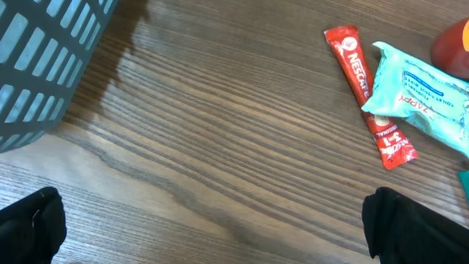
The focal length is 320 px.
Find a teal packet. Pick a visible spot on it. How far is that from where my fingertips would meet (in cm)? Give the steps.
Where the fingertips would meet: pixel (216, 204), depth ≈ 9.5 cm
Teal packet: pixel (421, 95), depth ≈ 30.3 cm
Ahead = object depth - fingertip depth = 30.3 - 9.5 = 20.8 cm
Right of the fingertips ≈ 19.2 cm
Down from the fingertips ≈ -2.9 cm
Distance = √(ahead² + right² + down²) = √(20.8² + 19.2² + (-2.9)²) = 28.5 cm
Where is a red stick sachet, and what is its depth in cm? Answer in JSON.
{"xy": [397, 148], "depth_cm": 31.7}
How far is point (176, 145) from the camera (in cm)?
31.7
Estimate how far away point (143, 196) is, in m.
0.308
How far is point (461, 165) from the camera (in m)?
0.329
